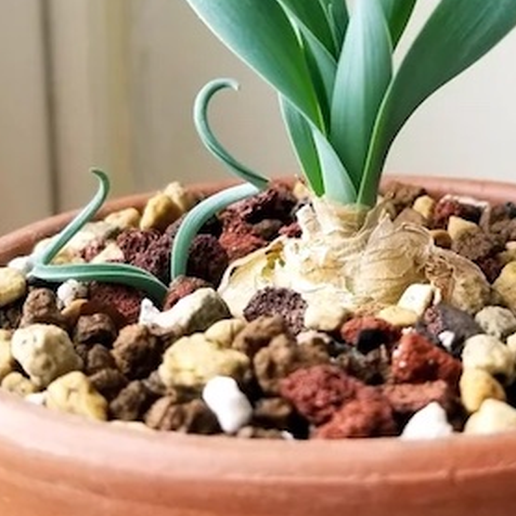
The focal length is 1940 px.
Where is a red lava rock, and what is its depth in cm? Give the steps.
Location: (320, 390)
Edges: (281, 394), (370, 390)
Span in the image = sqrt((370 - 281)^2 + (394 - 390)^2) = 89 px
Actual span: about 1.3 cm
Depth = focal length * actual span / span in the image = 1940 * 1.3 / 89 = 28.3 cm
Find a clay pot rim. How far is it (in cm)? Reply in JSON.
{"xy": [322, 457], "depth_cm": 26.1}
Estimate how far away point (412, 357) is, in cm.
29.6
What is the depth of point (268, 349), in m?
0.29
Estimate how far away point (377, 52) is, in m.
0.30
